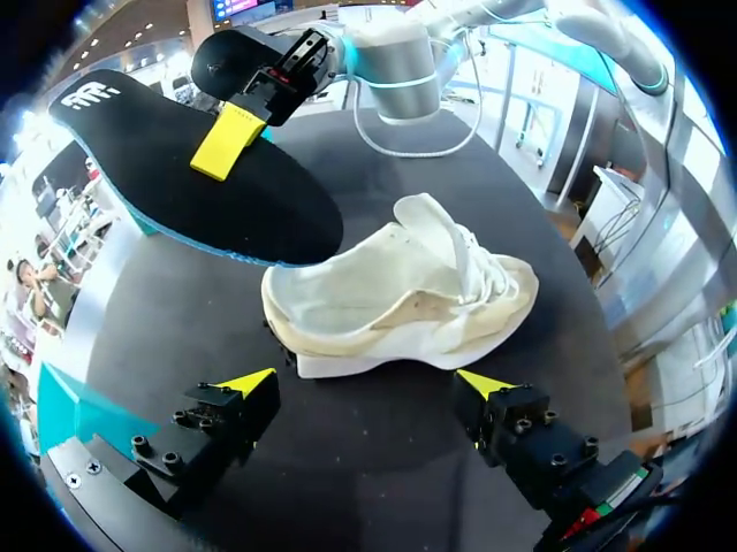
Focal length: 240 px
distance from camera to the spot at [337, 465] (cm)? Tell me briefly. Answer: The spot at [337, 465] appears at a camera distance of 18.4 cm.
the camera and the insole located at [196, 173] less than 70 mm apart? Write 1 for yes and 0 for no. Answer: 0
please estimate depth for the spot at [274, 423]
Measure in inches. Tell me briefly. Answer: In this image, the depth of the spot at [274, 423] is roughly 8.2 in.
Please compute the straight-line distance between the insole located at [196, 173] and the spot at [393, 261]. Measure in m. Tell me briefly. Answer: The straight-line distance between the insole located at [196, 173] and the spot at [393, 261] is 0.171 m.
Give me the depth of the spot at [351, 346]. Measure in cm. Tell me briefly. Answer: Measured from the camera, the spot at [351, 346] is 17.8 cm away.
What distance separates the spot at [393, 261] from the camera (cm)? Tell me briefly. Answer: Looking through the camera, the spot at [393, 261] is about 21.7 cm away.
